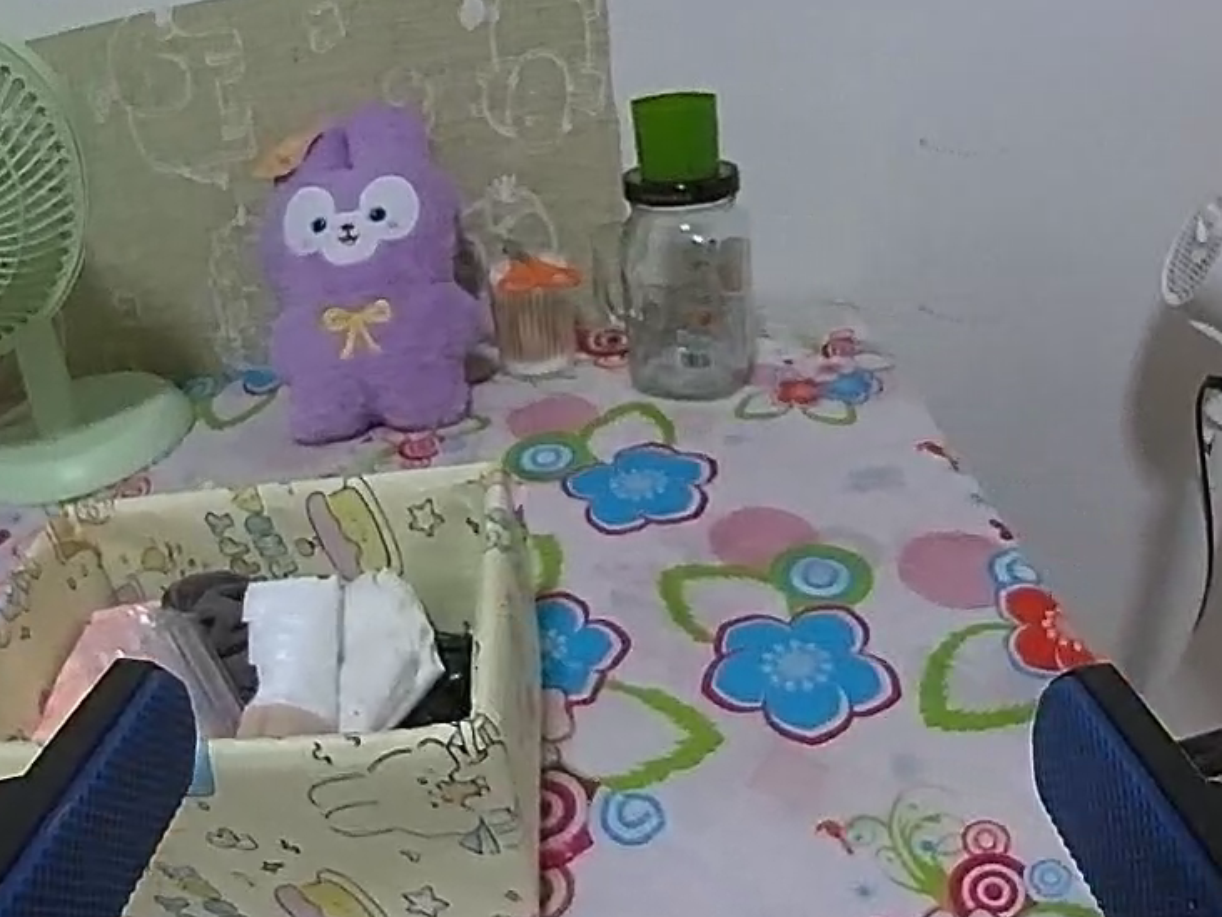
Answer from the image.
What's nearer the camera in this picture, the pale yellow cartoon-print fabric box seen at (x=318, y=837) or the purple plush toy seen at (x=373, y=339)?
The closer one is the pale yellow cartoon-print fabric box.
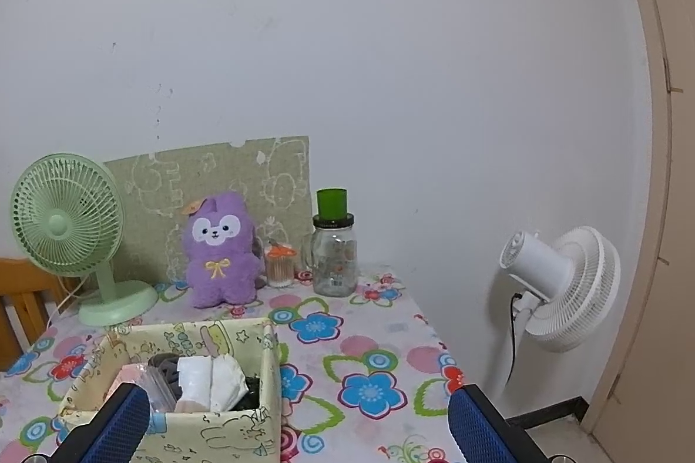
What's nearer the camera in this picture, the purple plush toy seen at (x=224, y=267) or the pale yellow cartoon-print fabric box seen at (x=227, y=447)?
The closer one is the pale yellow cartoon-print fabric box.
